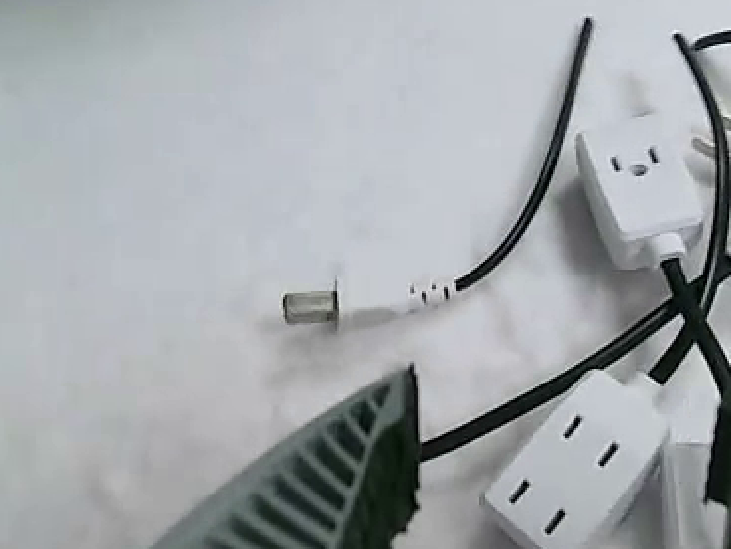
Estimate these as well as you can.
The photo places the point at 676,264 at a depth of 239 mm.
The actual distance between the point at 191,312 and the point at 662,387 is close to 138 mm.
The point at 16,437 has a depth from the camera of 271 mm.
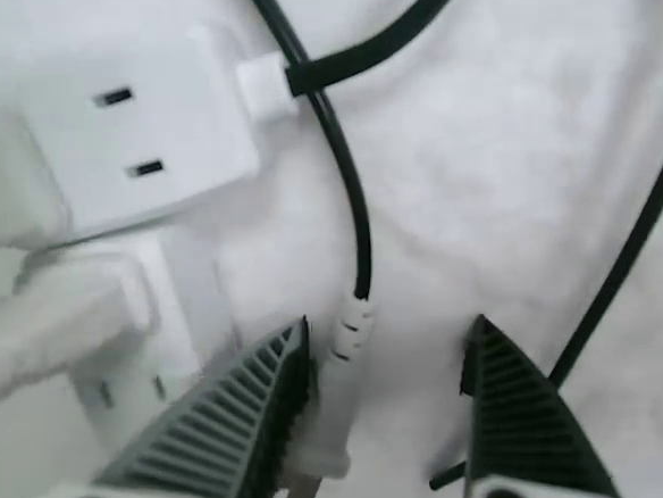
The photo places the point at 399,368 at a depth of 120 mm.
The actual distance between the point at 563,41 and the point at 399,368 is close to 75 mm.
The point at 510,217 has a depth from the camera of 103 mm.
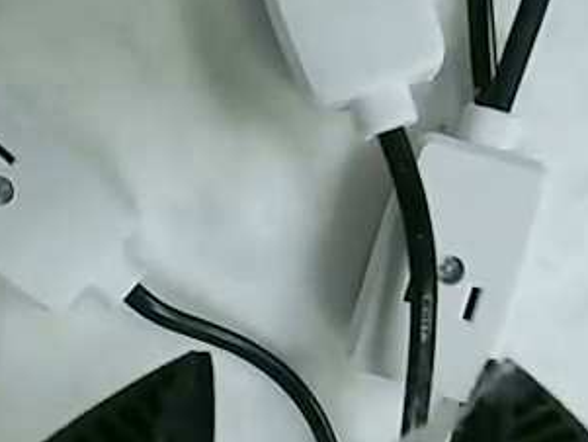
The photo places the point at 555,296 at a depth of 197 mm.
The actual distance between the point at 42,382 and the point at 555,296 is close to 114 mm.
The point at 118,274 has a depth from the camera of 177 mm.
